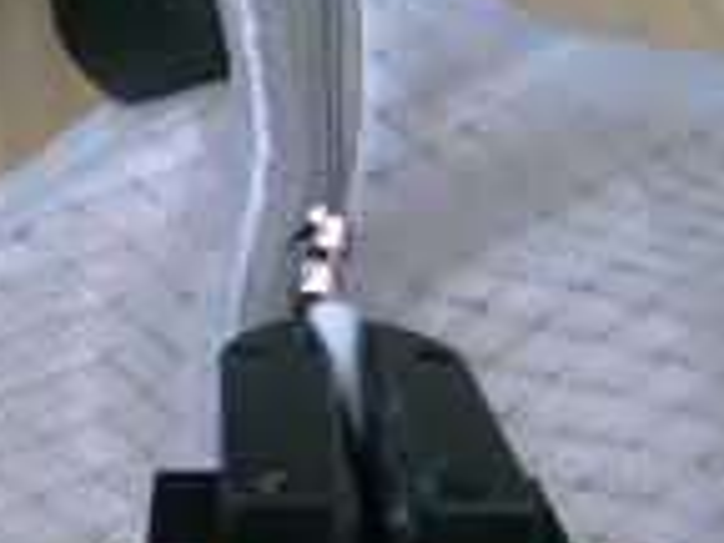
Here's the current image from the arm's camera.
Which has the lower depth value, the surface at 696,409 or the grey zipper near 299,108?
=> the grey zipper near 299,108
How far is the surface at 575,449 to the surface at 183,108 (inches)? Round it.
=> 3 in
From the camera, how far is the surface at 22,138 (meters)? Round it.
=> 0.19 m
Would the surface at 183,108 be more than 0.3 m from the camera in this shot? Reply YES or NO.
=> NO
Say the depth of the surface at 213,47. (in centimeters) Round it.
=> 12 cm
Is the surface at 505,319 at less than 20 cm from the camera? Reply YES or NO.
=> YES
